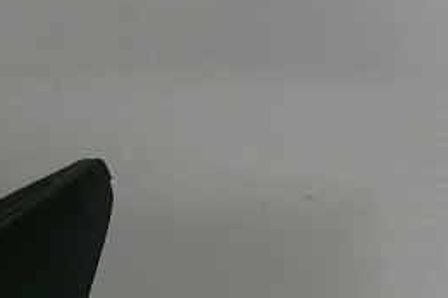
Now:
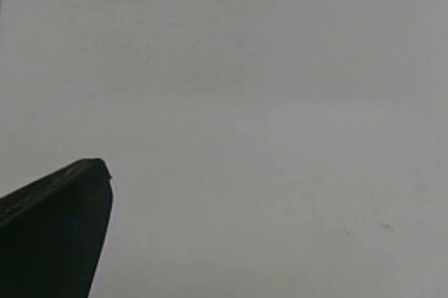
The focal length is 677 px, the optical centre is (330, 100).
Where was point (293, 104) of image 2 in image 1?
[202, 48]
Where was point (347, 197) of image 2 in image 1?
[263, 162]
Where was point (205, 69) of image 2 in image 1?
[93, 0]
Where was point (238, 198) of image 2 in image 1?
[132, 160]
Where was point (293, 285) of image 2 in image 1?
[197, 262]
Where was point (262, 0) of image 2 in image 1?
out of view
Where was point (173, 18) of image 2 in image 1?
out of view
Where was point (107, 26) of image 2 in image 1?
out of view
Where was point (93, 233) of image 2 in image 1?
on the gripper
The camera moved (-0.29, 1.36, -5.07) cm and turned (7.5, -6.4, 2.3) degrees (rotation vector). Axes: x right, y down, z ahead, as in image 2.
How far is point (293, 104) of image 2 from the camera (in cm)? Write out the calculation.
Same point in image 1: (202, 48)
Lens distortion: small
Corrected for the turn = (202, 48) rotated by (-7.5, 6.4, -2.3) degrees = (279, 141)
Parallax in y = 141 − 104 = 37 px
Pixels from centre = 141 − 100 = 41 px
Depth = (focal length × move down − pixels from centre × move ahead) / parallax = (677 × 1.36 − 41 × (-5.07)) / 37 = (920.72 − (-207.87)) / 37 = 1128.59 / 37 = 30.5 cm
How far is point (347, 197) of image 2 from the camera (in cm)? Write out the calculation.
Same point in image 1: (263, 162)
Lens distortion: small
Corrected for the turn = (263, 162) rotated by (-7.5, 6.4, -2.3) degrees = (343, 254)
Parallax in y = 254 − 197 = 57 px
Pixels from centre = 254 − 100 = 154 px
Depth = (focal length × move down − pixels from centre × move ahead) / parallax = (677 × 1.36 − 154 × (-5.07)) / 57 = (920.72 − (-780.78)) / 57 = 1701.5 / 57 = 29.9 cm
